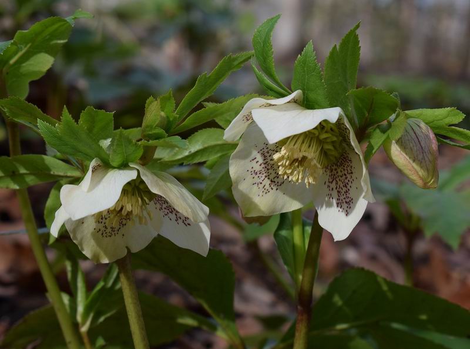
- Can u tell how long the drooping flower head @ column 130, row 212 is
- 6.2 cm
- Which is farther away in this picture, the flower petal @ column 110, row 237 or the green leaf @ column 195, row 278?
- the green leaf
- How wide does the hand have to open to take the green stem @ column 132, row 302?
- 0.6 cm
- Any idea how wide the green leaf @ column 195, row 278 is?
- 5.0 cm
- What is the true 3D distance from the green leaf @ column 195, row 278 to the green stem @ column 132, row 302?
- 7.9 cm
